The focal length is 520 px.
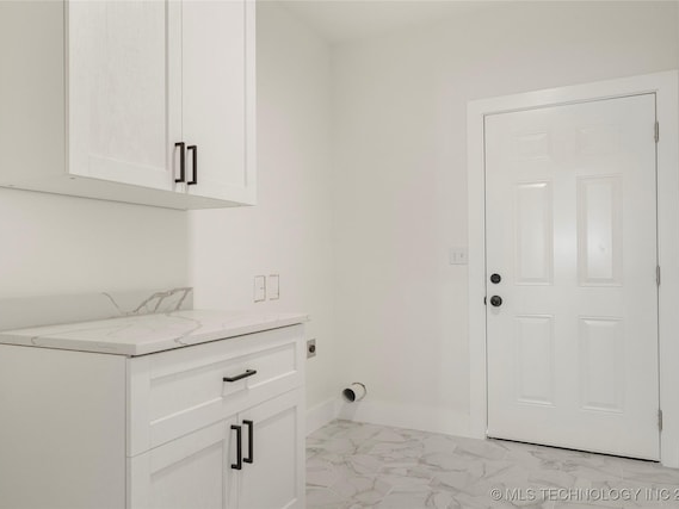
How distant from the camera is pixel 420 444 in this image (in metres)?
2.94

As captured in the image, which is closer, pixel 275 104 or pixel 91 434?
pixel 91 434

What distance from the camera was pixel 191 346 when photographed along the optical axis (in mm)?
1373

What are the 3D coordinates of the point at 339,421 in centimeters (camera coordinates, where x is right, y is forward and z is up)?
(0, 339, -109)

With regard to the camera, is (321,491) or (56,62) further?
(321,491)

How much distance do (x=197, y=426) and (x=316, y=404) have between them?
192 centimetres

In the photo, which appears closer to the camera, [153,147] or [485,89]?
[153,147]

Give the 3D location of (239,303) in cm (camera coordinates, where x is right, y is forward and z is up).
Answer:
(-50, 258, -24)

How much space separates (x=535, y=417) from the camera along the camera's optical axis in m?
2.93

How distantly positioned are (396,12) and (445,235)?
53.3 inches

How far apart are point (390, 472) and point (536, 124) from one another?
2.03m

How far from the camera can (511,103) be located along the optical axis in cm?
298

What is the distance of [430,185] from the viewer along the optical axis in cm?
319

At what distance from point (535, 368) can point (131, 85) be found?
8.20 feet

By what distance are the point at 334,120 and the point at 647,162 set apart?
1851mm

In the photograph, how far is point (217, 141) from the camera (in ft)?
5.90

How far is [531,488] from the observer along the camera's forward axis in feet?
7.76

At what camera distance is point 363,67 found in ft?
11.2

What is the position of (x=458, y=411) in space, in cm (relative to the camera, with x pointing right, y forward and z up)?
(71, 311, -94)

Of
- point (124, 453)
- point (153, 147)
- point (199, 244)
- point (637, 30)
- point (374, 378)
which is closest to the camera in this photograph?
point (124, 453)

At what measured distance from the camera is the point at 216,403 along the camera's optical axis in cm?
147

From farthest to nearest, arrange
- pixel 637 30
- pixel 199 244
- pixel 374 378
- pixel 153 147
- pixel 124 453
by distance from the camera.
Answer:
pixel 374 378, pixel 637 30, pixel 199 244, pixel 153 147, pixel 124 453

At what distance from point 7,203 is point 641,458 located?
3.04 m
